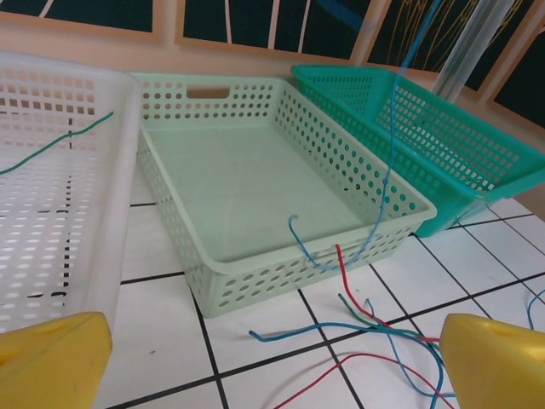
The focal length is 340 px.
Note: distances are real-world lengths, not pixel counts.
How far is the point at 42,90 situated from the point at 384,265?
418mm

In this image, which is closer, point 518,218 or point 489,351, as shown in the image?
point 489,351

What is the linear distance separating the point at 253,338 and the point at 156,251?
0.410 feet

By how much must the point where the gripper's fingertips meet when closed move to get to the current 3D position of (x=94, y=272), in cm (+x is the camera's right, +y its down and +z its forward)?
(-9.4, 0.1, 8.3)

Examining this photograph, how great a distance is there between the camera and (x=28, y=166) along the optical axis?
1.198ft

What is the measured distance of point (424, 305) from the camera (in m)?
0.354

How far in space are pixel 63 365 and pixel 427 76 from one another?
822mm

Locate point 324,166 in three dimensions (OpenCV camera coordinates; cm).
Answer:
(7.6, -5.6, 47.8)

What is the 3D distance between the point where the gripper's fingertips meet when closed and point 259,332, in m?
0.205

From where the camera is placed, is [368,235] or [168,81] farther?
[168,81]

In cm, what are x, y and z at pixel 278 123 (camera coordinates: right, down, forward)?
(1.2, -13.8, 56.1)

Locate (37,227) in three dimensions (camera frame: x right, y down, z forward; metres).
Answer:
(-0.216, 0.020, 0.308)

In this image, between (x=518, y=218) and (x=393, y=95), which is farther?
(x=393, y=95)

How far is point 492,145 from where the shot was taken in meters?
0.532

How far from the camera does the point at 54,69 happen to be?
13.54 inches

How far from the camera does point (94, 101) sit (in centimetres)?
36.6

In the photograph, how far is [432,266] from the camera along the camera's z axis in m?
0.405

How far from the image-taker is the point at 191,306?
289 millimetres

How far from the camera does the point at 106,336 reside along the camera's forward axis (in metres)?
0.094

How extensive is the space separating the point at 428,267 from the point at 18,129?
491 mm

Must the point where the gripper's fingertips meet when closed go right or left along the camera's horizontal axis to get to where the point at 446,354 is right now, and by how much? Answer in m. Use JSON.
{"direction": "right", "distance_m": 0.047}

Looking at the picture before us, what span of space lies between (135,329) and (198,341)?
0.164 feet

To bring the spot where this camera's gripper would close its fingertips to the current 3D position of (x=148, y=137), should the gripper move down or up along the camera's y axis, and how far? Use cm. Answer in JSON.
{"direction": "up", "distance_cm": 10.0}

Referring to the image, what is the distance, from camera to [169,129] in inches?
19.29

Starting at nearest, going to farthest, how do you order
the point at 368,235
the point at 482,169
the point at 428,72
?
the point at 368,235 < the point at 482,169 < the point at 428,72

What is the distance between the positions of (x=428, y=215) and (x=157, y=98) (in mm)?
370

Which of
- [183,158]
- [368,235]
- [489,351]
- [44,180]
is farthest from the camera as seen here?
[183,158]
